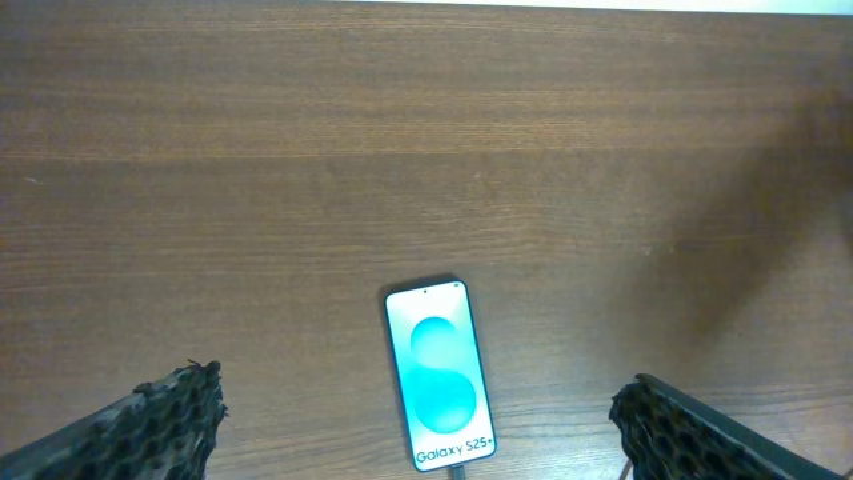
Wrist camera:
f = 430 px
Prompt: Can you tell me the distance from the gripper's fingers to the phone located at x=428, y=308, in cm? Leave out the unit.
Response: 29.0

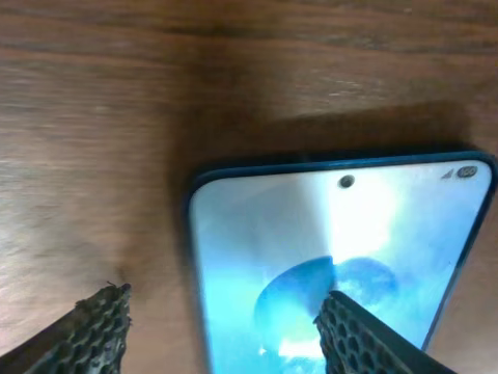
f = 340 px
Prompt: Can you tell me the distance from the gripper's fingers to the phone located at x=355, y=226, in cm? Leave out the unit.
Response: 4.2

